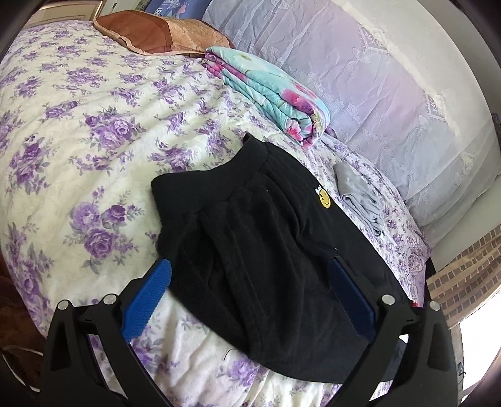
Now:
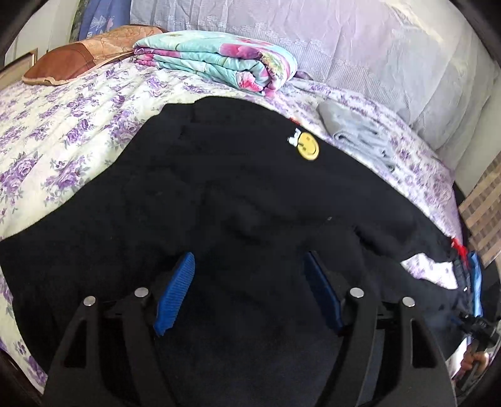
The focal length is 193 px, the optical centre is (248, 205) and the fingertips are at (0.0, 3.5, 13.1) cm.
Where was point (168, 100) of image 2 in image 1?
[240, 126]
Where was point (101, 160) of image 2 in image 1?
[201, 161]
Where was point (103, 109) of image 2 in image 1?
[193, 109]
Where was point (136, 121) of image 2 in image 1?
[219, 135]
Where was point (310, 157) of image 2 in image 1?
[325, 205]
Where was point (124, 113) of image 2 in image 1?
[215, 125]
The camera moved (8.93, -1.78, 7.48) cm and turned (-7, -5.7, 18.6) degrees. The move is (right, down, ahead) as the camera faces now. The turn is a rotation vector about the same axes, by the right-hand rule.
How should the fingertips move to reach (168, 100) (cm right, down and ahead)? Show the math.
In image 1: (240, 126)
Lens distortion: too large to triangulate
Depth by eye ≈ 25.4 cm
Right of the camera ≈ -12.7 cm
Down from the camera ≈ -16.6 cm
Offset = (right, down, depth) - fingertips = (-12.7, -16.6, 25.4) - (0.0, 3.5, 13.1) = (-12.7, -20.1, 12.3) cm
Between the fingers? no
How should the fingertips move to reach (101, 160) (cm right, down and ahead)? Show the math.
In image 1: (201, 161)
Lens distortion: too large to triangulate
Depth by eye ≈ 14.0 cm
Right of the camera ≈ -14.0 cm
Down from the camera ≈ -4.3 cm
Offset = (right, down, depth) - fingertips = (-14.0, -4.3, 14.0) - (0.0, 3.5, 13.1) = (-14.0, -7.8, 0.9) cm
Between the fingers? no
